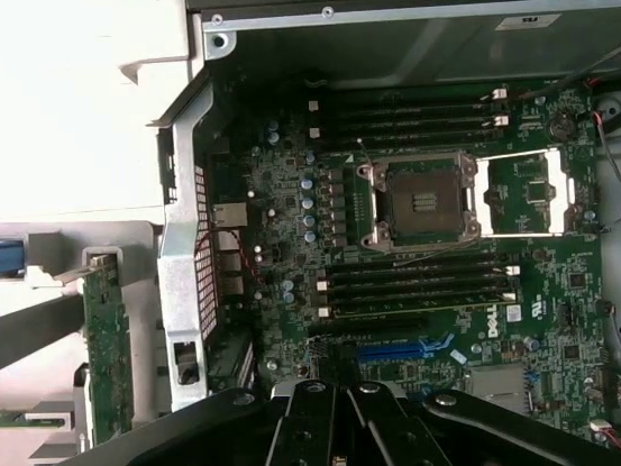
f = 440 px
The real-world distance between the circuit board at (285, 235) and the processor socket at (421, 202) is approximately 110 millimetres.
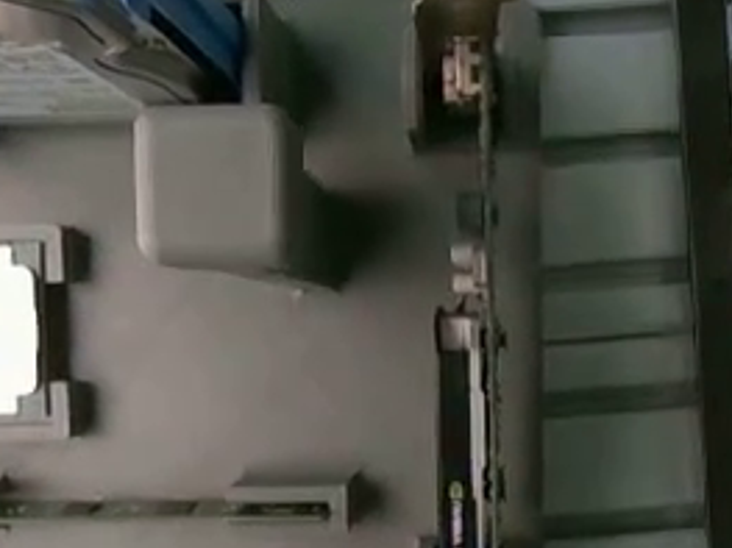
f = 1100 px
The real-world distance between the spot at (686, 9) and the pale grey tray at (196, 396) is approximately 191 millimetres.
